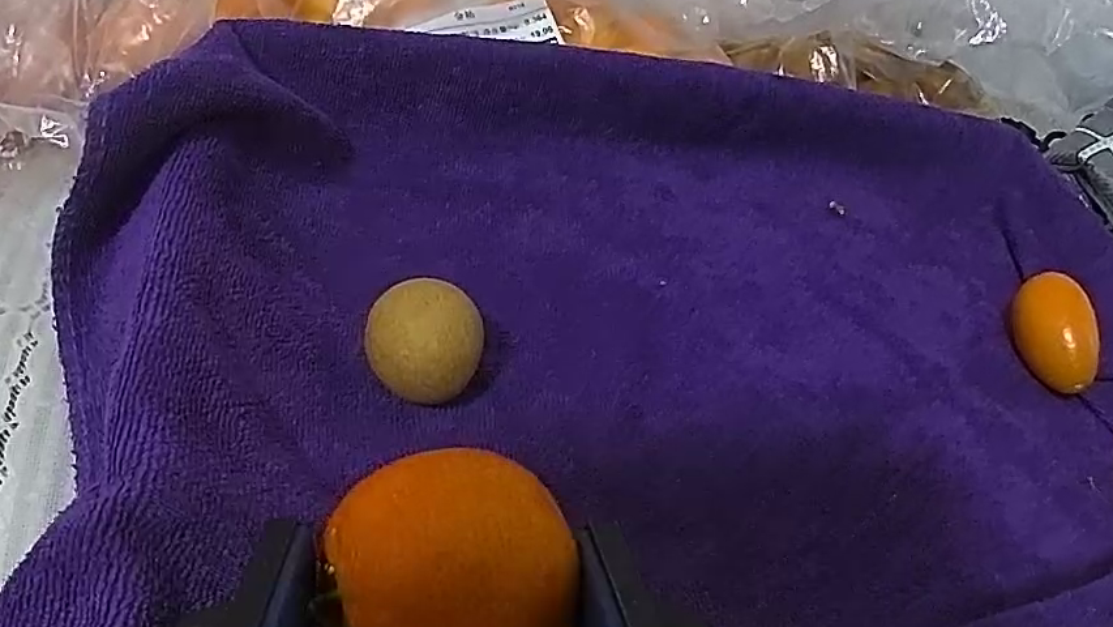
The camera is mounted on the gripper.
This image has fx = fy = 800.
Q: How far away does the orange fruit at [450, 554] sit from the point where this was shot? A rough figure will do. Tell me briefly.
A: The depth at the orange fruit at [450, 554] is 4 inches.
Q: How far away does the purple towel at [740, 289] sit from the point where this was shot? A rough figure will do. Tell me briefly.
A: The depth at the purple towel at [740, 289] is 9 inches.
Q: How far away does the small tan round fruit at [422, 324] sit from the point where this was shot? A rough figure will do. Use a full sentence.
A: The depth at the small tan round fruit at [422, 324] is 7 inches.
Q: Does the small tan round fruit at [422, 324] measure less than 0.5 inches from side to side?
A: no
